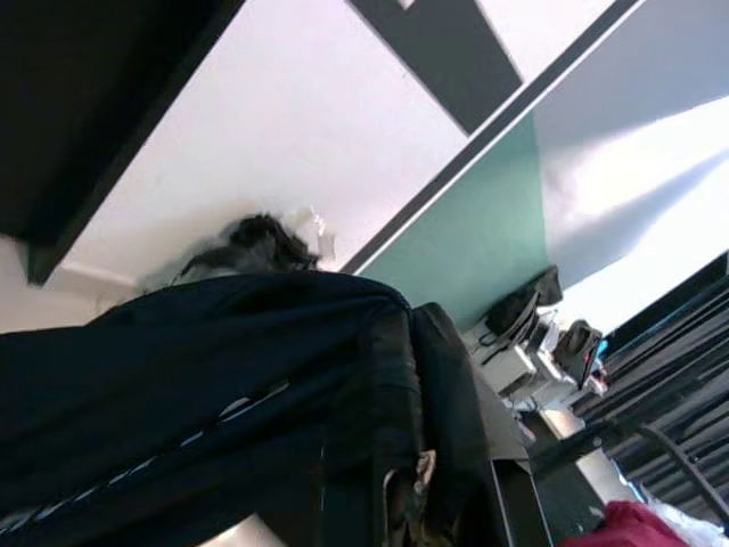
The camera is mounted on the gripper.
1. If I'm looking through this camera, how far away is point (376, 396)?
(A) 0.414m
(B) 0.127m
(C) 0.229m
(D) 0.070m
(D)
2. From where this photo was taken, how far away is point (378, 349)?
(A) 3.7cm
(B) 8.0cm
(B)
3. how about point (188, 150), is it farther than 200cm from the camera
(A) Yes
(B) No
(B)
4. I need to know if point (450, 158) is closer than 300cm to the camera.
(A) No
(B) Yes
(B)
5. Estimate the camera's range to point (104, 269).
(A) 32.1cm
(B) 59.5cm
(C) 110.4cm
(C)
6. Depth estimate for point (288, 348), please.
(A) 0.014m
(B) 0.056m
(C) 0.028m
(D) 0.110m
(D)
